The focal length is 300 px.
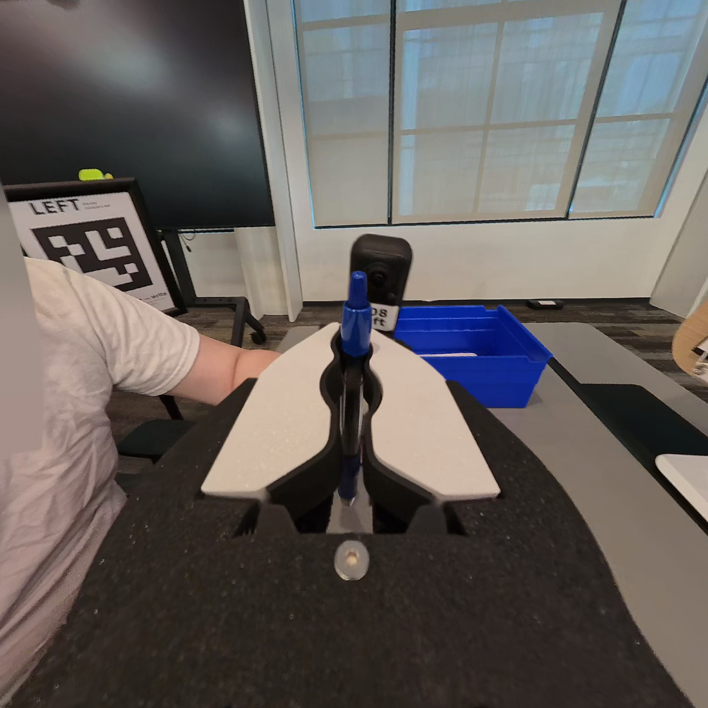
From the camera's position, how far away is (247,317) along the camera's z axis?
80.18 inches

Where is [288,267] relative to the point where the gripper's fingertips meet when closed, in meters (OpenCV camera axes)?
(-0.586, -0.768, 2.518)

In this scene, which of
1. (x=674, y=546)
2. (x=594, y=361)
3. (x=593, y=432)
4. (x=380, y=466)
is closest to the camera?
(x=380, y=466)

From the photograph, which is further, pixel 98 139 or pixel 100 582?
pixel 98 139

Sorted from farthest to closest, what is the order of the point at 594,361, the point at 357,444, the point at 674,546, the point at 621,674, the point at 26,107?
1. the point at 26,107
2. the point at 594,361
3. the point at 674,546
4. the point at 357,444
5. the point at 621,674

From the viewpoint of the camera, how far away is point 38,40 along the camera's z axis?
1243mm

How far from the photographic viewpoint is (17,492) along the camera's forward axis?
29.0 cm

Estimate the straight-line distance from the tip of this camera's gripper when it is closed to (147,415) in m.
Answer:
1.925

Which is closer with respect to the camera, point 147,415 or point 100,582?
point 100,582

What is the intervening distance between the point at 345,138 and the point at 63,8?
1.756 m

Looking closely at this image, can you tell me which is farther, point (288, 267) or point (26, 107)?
point (288, 267)

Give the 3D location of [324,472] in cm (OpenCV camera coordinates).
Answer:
(-0.7, 2.8, 6.9)

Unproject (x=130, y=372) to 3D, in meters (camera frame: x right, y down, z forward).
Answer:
(-0.286, 0.024, 0.380)

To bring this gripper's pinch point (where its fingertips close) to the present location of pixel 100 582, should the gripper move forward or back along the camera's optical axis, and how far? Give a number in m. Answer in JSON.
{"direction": "back", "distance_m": 0.094}

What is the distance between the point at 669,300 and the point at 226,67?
3695 mm

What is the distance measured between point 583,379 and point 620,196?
10.025ft

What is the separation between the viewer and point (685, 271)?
250.2cm

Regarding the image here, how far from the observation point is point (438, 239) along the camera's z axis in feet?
9.019

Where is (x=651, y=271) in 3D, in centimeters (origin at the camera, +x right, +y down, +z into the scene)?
(271.7, -75.3, 271.4)

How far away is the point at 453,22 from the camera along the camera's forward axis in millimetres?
2132

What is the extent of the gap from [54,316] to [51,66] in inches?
71.93

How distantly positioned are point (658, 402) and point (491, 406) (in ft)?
0.857

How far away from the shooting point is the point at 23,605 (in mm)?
296

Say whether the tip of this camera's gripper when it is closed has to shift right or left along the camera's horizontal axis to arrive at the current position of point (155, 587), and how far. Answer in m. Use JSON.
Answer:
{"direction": "left", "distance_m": 0.029}

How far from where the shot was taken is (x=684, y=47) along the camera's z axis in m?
2.092

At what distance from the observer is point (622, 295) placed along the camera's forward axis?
2.839 meters

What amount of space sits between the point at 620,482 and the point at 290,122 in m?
3.018
